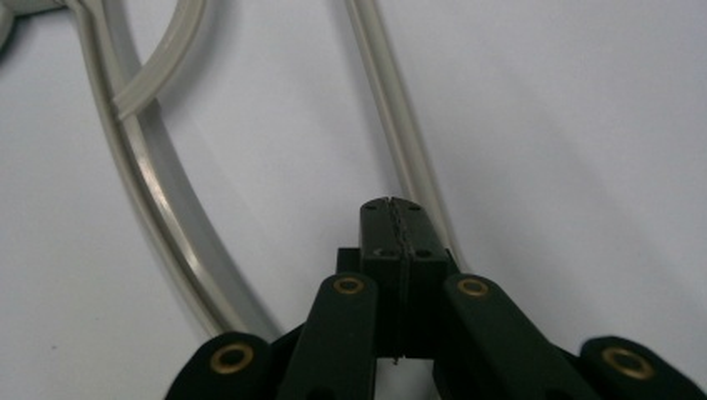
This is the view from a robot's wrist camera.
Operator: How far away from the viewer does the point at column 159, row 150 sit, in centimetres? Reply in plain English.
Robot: From the viewpoint of this photo, the point at column 159, row 150 is 11.6 cm away.
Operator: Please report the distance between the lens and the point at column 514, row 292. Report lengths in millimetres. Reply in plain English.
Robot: The distance between the lens and the point at column 514, row 292 is 120 mm.
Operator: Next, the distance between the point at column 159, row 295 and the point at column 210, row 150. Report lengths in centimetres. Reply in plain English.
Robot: The estimated distance from the point at column 210, row 150 to the point at column 159, row 295 is 5.5 cm.
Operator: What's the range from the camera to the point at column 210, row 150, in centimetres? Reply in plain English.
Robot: From the lens, the point at column 210, row 150 is about 13.2 cm away.
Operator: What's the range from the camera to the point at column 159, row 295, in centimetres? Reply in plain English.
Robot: In camera coordinates, the point at column 159, row 295 has a depth of 10.1 cm.
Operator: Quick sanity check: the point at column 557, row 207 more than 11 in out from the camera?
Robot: No
